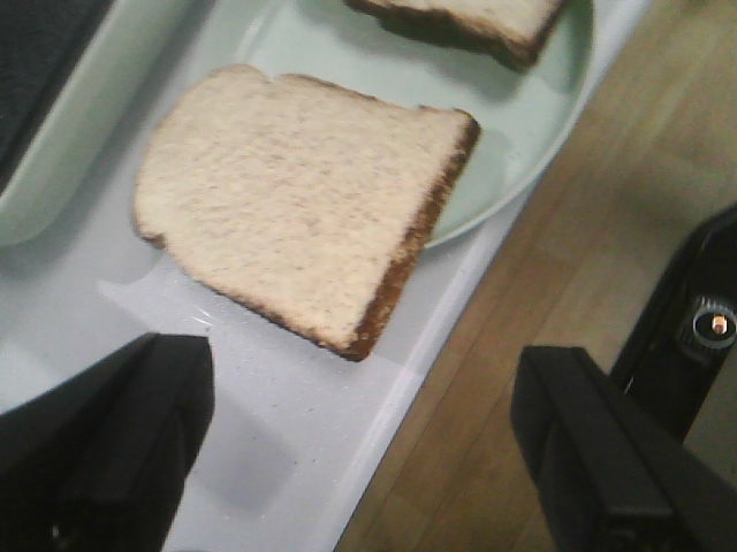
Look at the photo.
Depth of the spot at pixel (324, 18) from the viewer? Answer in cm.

28.3 cm

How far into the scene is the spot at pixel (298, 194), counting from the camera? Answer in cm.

24.2 cm

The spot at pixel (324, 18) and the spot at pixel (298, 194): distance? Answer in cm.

10.1 cm

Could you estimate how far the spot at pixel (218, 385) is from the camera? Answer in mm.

264 mm

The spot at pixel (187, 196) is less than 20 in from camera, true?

yes

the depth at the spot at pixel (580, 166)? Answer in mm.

1007 mm

